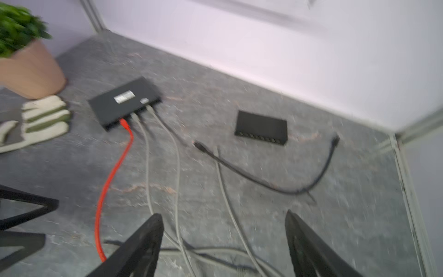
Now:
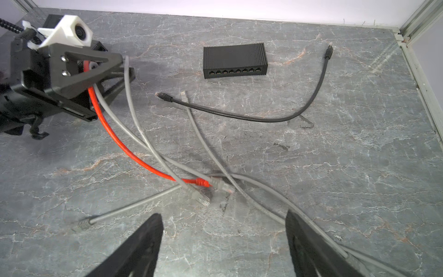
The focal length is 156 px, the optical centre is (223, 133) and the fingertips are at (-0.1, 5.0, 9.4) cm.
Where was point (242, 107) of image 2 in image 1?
[261, 171]
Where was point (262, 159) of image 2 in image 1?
[271, 222]
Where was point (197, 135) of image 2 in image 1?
[220, 185]
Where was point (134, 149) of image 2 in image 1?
[167, 183]
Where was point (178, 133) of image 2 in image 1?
[205, 179]
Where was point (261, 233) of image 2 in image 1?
out of view
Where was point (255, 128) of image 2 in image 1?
[269, 193]
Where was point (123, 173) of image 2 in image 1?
[155, 203]
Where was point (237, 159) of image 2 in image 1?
[250, 216]
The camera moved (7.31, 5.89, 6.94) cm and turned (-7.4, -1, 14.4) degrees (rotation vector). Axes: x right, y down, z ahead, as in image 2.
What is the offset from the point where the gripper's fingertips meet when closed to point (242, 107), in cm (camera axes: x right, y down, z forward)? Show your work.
Match in image 1: (261, 171)
Lens distortion: small, but non-square pixels can throw off triangulation
Depth ≈ 31.9 cm
Right of the camera ≈ 3.9 cm
Down from the camera ≈ -4.9 cm
Offset = (right, down, depth) − fingertips = (3.9, -4.9, 31.9) − (-0.1, 5.0, 9.4) = (4.0, -9.9, 22.5) cm
Would closing now pinch that exact spot? no
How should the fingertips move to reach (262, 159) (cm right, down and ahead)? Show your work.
Match in image 1: (271, 222)
Lens distortion: small
Corrected for the turn = (271, 222) rotated by (7.4, 1, -14.4) degrees = (288, 184)
Shift in x = 288 − 262 = 26 px
Pixels from centre = 288 − 223 = 65 px
Depth = (focal length × move right − pixels from centre × move ahead) ÷ shift = (156 × 7.31 − 65 × 6.94) ÷ 26 = (1140.36 − 451.1) ÷ 26 = 689.26 ÷ 26 = 26.5 cm
Right of the camera ≈ 6.6 cm
Down from the camera ≈ 4.1 cm
Offset = (right, down, depth) − fingertips = (6.6, 4.1, 26.5) − (-0.1, 5.0, 9.4) = (6.7, -0.9, 17.1) cm
Would closing now pinch that exact spot? no
